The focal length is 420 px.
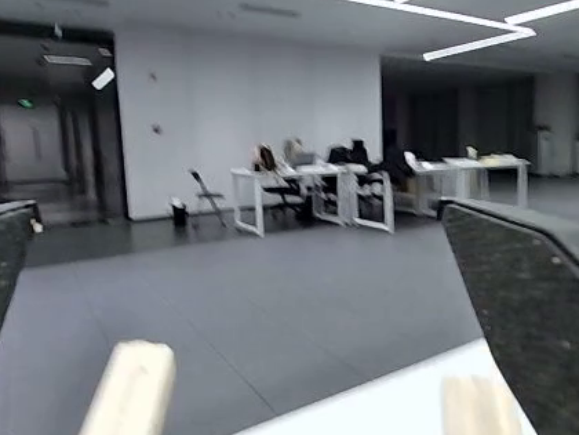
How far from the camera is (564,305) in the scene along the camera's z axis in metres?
0.074

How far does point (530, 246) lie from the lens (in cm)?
7.9

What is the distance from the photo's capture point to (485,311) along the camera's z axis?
91 mm

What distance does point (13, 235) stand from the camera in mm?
89

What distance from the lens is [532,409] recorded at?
83 mm

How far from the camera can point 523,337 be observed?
0.082 meters

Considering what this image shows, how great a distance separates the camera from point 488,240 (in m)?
0.089
